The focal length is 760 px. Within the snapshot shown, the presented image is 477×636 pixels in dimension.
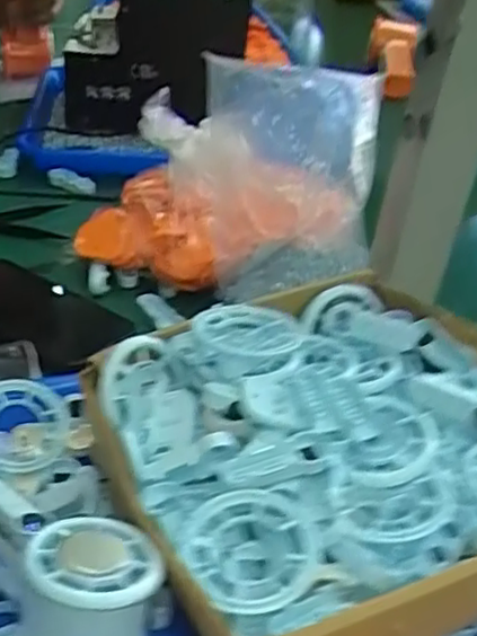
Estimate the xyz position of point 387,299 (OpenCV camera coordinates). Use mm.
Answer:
(85, -10, 449)

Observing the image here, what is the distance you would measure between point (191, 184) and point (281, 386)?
0.279m

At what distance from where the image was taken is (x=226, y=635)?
0.964 ft

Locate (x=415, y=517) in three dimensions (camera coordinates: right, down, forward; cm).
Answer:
(7.6, 8.6, 32.7)

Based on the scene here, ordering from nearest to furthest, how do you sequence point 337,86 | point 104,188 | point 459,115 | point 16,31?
point 459,115 < point 337,86 < point 104,188 < point 16,31

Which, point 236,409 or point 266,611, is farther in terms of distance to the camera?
point 236,409

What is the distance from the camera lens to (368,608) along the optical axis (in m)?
0.283

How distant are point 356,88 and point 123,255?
0.203 meters

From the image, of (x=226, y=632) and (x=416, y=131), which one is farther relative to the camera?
(x=416, y=131)

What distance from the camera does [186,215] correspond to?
1.952ft

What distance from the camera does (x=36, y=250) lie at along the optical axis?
24.80 inches

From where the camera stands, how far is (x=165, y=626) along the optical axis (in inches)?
13.61

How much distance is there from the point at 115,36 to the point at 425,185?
1.408ft

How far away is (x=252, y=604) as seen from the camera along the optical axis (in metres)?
0.293

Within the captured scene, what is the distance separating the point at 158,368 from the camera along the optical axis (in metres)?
0.402

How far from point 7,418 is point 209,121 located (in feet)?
0.900

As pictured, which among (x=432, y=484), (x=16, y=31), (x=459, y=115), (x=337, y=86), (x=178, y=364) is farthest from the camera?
(x=16, y=31)

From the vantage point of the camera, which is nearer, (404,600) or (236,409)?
(404,600)

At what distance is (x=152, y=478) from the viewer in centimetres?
35.4

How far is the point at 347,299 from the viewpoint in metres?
0.448

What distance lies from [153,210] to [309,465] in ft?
1.125

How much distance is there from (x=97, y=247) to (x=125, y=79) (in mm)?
251

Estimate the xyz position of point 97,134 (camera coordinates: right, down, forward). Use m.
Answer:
(-0.145, -0.186, 0.806)
